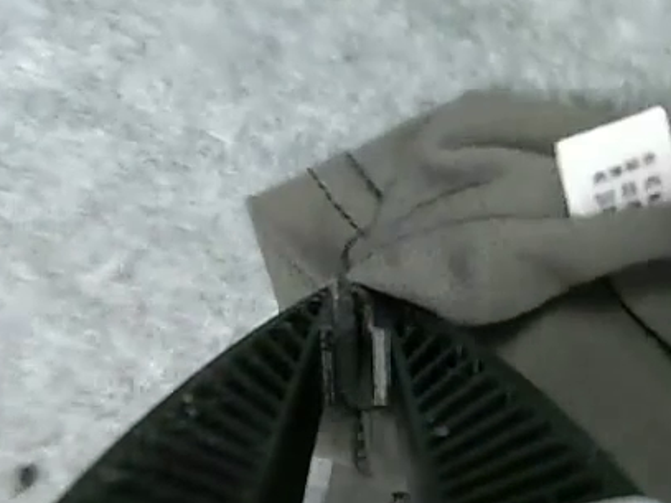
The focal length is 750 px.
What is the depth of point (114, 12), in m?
0.131
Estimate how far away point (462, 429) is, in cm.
9.2
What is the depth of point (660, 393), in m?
0.128
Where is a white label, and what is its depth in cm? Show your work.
Pixel: (619, 164)
Edges: (608, 122), (629, 207)
Size in the image = √((629 − 608)² + (207 − 122)²) = 88 px
Real size ≈ 1.4 cm
Depth = focal length × real size ÷ size in the image = 750 × 1.4 ÷ 88 = 11.9 cm
